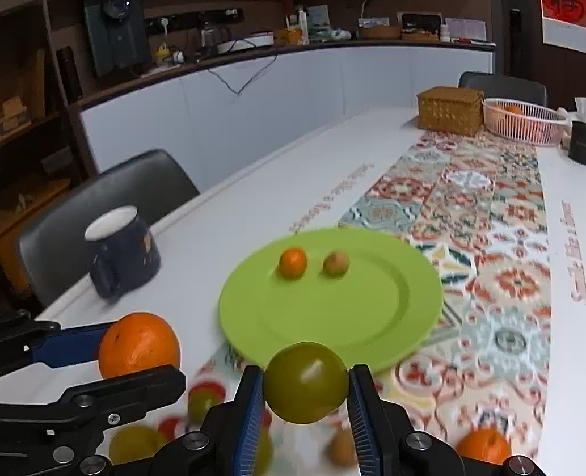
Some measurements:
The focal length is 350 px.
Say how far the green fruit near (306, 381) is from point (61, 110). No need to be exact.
That's roughly 115 cm.

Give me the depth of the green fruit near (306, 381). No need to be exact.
Depth: 10 cm.

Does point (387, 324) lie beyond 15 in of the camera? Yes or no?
No.

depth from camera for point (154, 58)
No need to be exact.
Estimated at 134 cm.

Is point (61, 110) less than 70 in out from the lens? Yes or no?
Yes.

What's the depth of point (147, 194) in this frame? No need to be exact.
The depth is 62 cm.

